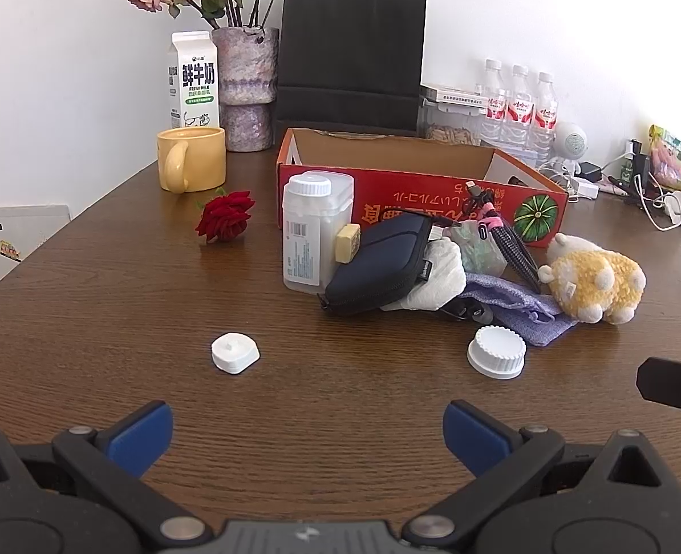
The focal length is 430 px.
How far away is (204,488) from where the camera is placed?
0.18 metres

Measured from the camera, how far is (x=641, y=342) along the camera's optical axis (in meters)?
0.31

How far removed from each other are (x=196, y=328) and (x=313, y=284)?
97 millimetres

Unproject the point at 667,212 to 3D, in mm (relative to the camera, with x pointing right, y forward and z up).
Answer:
(743, 749, 156)

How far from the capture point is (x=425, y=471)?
7.77 inches

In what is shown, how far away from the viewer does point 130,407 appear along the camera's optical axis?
214mm

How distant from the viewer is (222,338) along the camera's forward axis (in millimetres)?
263

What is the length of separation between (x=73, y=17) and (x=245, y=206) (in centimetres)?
79.2

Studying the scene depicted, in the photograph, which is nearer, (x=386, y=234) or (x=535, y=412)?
(x=535, y=412)

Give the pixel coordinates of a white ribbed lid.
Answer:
(497, 352)

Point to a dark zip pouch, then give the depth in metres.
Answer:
(382, 263), 0.297 metres

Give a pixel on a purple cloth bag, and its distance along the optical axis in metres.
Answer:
[522,306], 0.283 metres

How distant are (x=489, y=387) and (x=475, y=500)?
0.20 meters

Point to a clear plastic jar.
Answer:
(314, 232)

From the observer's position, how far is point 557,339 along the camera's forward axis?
30.6 cm

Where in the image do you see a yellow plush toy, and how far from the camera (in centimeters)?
(591, 278), 29.4 centimeters

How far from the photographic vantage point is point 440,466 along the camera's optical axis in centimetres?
20.0

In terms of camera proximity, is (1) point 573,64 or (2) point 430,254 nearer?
(2) point 430,254

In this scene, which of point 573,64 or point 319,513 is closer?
point 319,513

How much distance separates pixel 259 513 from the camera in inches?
6.64

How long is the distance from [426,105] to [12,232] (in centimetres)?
111.8

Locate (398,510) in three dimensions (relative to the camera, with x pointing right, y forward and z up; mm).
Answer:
(29, 176, -108)

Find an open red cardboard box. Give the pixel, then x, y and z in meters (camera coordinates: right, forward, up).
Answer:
(425, 192), at (0.088, 0.427, 0.087)
